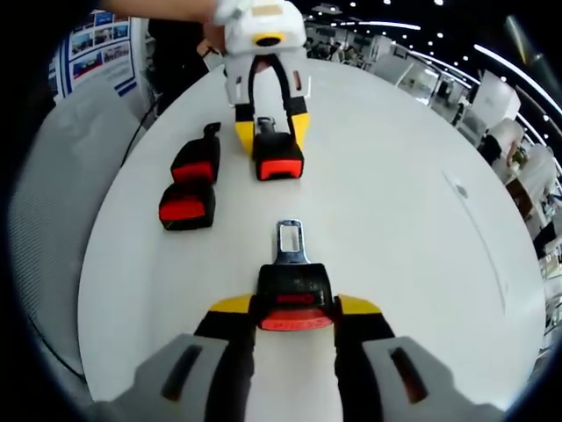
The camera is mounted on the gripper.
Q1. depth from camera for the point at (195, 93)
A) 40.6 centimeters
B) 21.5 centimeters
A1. A

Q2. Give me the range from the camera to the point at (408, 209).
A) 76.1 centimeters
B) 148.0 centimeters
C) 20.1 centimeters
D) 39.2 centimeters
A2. C

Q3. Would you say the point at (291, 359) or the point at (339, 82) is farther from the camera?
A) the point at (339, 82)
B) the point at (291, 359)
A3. A

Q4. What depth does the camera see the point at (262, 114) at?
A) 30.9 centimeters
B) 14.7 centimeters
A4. A

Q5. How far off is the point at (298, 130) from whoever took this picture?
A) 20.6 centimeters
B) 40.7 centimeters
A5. A

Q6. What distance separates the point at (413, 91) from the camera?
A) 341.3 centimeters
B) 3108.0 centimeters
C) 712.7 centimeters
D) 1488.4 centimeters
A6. A

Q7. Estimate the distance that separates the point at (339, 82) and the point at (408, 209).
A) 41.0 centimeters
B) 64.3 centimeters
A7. B

